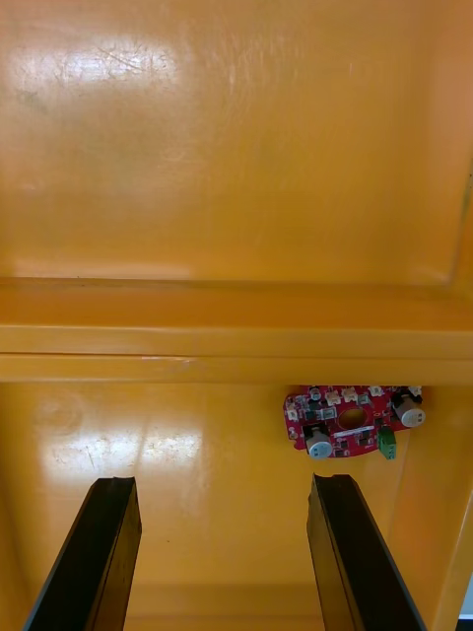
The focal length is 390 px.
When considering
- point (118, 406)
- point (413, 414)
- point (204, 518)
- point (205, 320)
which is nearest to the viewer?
point (205, 320)

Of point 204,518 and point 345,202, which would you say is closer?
point 345,202

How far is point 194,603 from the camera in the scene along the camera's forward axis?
1.104 feet

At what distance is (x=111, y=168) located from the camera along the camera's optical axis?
0.219 m

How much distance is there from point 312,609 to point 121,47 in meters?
0.446

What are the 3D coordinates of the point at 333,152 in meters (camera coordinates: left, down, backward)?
(-0.060, -0.087, -0.217)

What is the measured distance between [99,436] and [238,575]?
176mm

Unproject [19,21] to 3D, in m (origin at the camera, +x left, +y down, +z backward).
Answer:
(0.106, -0.145, -0.196)

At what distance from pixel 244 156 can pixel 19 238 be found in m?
0.142

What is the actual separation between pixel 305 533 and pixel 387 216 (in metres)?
0.253

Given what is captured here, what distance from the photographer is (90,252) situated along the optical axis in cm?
23.4

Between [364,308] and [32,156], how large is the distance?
0.667 ft

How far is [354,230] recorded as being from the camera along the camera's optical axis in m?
0.232

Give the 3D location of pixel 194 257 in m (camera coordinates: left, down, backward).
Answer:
(0.020, -0.029, -0.236)

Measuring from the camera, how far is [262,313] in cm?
20.1

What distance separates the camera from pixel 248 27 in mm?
198

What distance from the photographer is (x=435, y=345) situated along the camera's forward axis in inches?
7.30

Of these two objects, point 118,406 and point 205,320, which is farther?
point 118,406

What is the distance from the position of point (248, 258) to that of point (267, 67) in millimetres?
103

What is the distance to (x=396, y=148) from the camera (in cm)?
21.7

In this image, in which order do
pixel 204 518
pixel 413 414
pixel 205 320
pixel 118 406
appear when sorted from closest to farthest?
pixel 205 320, pixel 413 414, pixel 118 406, pixel 204 518

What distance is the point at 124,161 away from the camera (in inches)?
8.59
